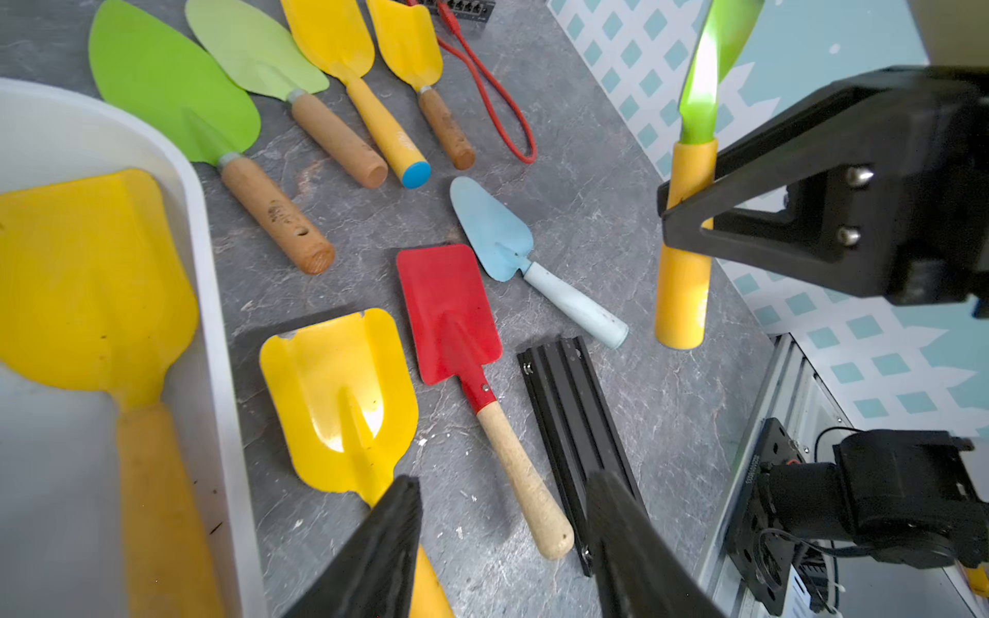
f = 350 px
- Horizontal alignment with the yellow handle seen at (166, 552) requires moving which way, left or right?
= left
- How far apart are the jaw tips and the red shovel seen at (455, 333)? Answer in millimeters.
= 162
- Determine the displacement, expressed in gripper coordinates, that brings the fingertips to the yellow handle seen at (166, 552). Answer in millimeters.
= 129 to the left, 54 down, 16 forward
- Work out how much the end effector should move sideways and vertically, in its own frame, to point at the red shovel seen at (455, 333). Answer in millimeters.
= 32 to the left, 46 down
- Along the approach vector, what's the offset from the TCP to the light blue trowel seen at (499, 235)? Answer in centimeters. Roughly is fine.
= 24
